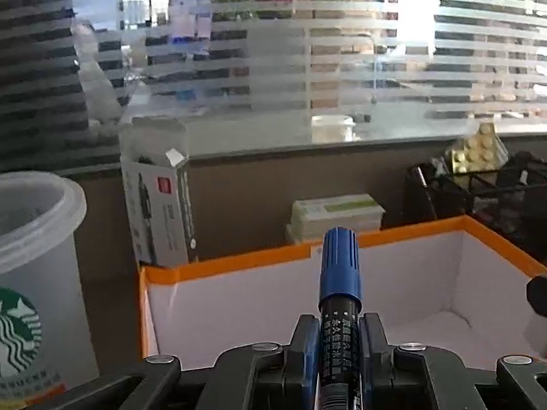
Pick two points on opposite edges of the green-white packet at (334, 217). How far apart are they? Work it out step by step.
Real size ~ 10.8 cm
Edges: (287, 223), (383, 212)
Size in pixels = sqrt((383 - 287)**2 + (223 - 212)**2) = 97 px
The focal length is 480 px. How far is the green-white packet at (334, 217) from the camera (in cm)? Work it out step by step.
Depth = focal length * real size / size in pixels = 480 * 10.8 / 97 = 53.4 cm
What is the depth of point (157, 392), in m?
0.079
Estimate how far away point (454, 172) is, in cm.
57.7
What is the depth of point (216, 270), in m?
0.352
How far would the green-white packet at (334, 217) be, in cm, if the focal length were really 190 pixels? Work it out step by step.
Depth = focal length * real size / size in pixels = 190 * 10.8 / 97 = 21.2 cm
